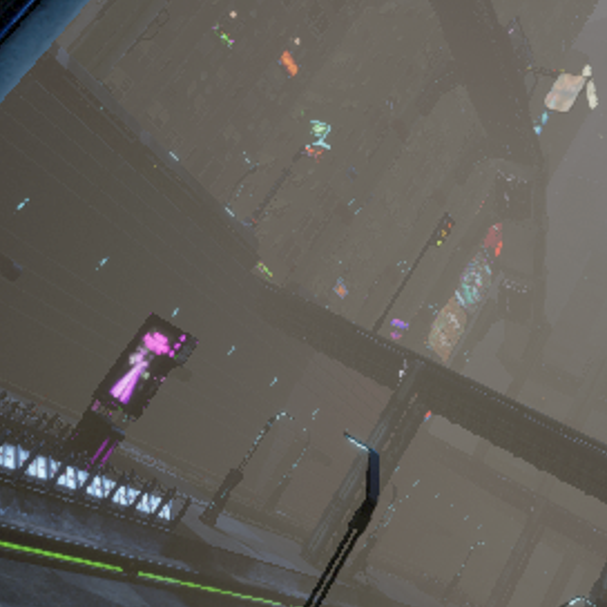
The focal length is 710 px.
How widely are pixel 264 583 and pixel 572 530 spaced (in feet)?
145

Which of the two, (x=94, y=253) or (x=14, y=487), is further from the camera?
(x=94, y=253)

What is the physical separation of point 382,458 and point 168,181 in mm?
19726

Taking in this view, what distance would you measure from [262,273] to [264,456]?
54.8ft

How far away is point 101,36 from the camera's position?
38245 millimetres

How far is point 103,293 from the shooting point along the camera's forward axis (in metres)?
39.2

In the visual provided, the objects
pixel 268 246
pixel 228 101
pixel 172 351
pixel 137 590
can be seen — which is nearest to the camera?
pixel 137 590

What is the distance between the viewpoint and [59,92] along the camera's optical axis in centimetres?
3381

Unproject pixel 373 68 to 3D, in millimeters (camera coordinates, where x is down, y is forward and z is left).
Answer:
(-22815, 66701, -6958)

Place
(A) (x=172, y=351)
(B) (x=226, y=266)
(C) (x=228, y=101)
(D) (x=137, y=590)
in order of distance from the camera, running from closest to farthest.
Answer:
(D) (x=137, y=590), (A) (x=172, y=351), (B) (x=226, y=266), (C) (x=228, y=101)

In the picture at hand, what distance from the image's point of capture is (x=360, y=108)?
65.1 metres

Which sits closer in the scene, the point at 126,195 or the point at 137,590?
the point at 137,590

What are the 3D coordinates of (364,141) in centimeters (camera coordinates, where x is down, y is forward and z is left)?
(-1520, 6499, -592)

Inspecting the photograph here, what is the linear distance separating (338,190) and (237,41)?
1786cm

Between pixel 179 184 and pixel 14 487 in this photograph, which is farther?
pixel 179 184

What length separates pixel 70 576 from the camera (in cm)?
2091

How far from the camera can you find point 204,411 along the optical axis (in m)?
48.3

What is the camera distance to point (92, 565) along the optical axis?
22.1m

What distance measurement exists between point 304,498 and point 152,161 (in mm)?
33435

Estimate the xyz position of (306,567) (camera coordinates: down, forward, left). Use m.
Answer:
(12.91, 36.76, -0.41)

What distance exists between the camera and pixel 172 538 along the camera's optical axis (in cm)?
2712

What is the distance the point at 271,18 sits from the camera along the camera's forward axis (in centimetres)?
5439

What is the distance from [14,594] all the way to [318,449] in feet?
125
